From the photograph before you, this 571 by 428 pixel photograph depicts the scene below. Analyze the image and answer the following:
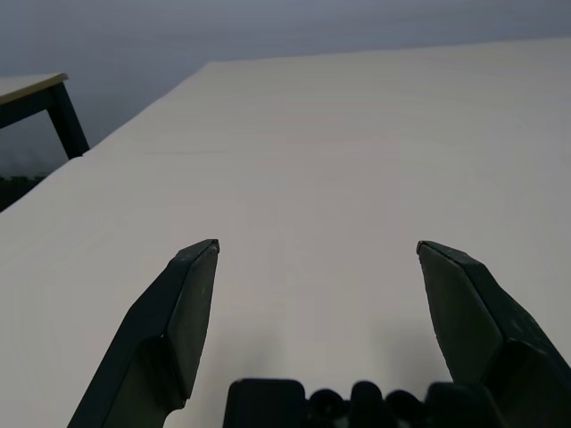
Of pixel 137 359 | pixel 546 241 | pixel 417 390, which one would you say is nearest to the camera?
pixel 137 359

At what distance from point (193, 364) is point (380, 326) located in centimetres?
12.7

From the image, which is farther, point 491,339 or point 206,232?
point 206,232

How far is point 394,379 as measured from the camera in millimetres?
166

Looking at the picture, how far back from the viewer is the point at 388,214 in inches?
11.15

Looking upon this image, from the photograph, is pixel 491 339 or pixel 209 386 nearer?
pixel 491 339

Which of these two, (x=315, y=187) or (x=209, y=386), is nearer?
(x=209, y=386)

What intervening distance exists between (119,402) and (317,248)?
0.643 feet

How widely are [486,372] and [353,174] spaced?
0.281 metres

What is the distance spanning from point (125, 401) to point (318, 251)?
192 millimetres

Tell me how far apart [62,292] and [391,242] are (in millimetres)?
225

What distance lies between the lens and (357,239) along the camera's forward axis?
25.9cm

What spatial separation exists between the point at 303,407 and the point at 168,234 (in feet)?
0.781

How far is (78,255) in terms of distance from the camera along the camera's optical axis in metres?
0.263

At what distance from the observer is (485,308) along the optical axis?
0.081 m

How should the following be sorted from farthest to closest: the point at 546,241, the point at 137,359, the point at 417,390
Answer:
the point at 546,241
the point at 417,390
the point at 137,359

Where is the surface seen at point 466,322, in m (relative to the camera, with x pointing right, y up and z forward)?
(0.045, -0.026, 0.088)

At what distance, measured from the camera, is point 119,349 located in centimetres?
7.2

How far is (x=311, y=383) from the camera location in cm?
16.7

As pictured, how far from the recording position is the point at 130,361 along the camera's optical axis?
0.070 meters

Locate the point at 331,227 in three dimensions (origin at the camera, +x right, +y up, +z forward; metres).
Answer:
(0.036, -0.008, 0.273)

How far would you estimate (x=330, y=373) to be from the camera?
6.74 inches

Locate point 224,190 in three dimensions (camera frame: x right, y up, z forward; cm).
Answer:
(-5.7, 2.6, 33.6)
